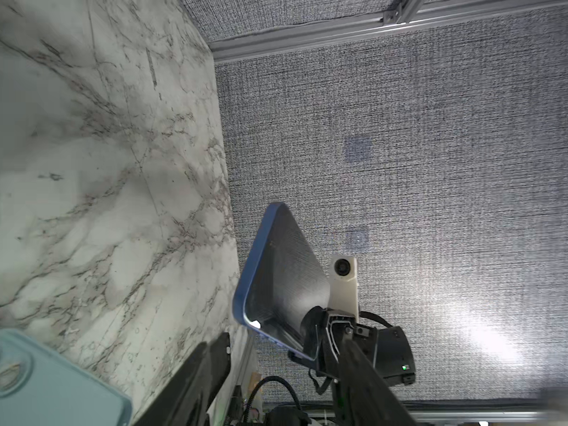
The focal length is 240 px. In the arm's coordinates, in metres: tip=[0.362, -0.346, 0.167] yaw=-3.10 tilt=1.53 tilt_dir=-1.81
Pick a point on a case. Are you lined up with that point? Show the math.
Case: pixel (16, 383)
Where the gripper would land if lowered straight down: left of the image
Error right in the image ≈ 0.040 m
Error up in the image ≈ 0.008 m
Image right, in the arm's axes = (cos(yaw), sin(yaw)) = (cos(-3.10), sin(-3.10)) = (-0.999, -0.042)
Image up, in the arm's axes = (-sin(yaw), cos(yaw)) = (0.042, -0.999)
Move = error right × image right + error up × image up = 0.040 × (-0.999, -0.042) + 0.008 × (0.042, -0.999) = (-0.040, -0.010) m
Goal = tip + move = (0.362, -0.346) + (-0.040, -0.010) = (0.322, -0.356) m
Length of the move = √((-0.040)² + (-0.010)²) = 0.041 m
Lined up (within 0.02 m)? 0.041 ≥ 0.02, so no
